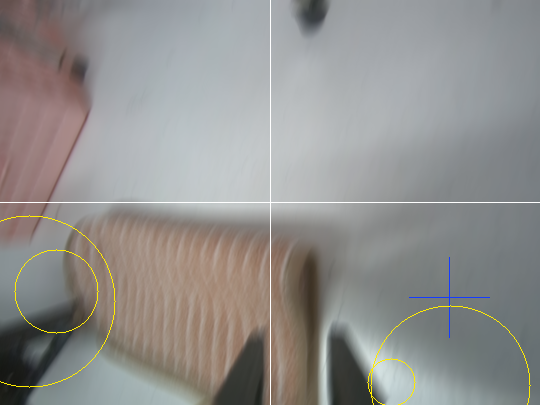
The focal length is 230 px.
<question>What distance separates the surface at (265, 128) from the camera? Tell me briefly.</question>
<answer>About 0.155m.</answer>
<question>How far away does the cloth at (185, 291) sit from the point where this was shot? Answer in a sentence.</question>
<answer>I'd estimate 0.166m.</answer>
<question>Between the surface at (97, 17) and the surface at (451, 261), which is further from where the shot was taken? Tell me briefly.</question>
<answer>Looks like the surface at (97, 17).</answer>
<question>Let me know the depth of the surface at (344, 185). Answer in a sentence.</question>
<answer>I'd say 0.128m.</answer>
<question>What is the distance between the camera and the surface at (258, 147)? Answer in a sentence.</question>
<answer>The camera is 0.157m from the surface at (258, 147).</answer>
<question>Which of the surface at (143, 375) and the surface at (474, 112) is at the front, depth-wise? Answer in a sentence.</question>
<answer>That would be the surface at (474, 112).</answer>
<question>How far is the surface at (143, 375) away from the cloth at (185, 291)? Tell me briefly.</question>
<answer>Around 0.105m, point to point.</answer>
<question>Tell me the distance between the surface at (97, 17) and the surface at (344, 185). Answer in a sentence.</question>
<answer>It comes to 0.338m.</answer>
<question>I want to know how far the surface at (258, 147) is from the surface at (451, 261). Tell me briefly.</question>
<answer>Roughly 0.123m in a straight line.</answer>
